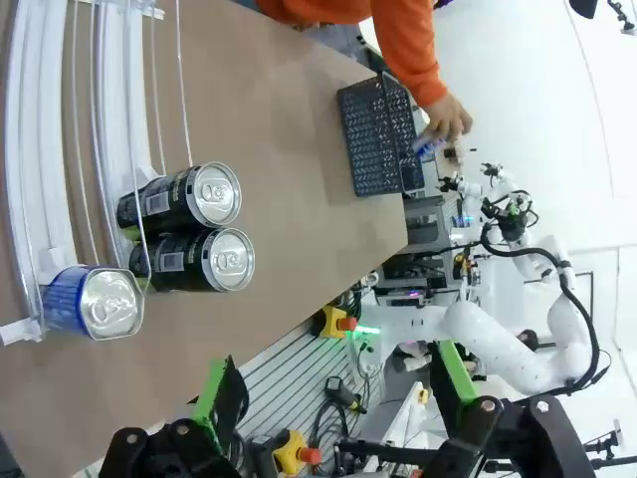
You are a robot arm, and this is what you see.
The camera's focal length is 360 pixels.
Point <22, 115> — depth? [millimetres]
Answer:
250 mm
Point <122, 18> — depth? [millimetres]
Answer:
345 mm
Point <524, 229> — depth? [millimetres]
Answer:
1002 mm
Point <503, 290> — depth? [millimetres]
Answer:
2875 mm
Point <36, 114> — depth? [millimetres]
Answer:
264 mm
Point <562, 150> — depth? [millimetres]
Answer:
3357 mm
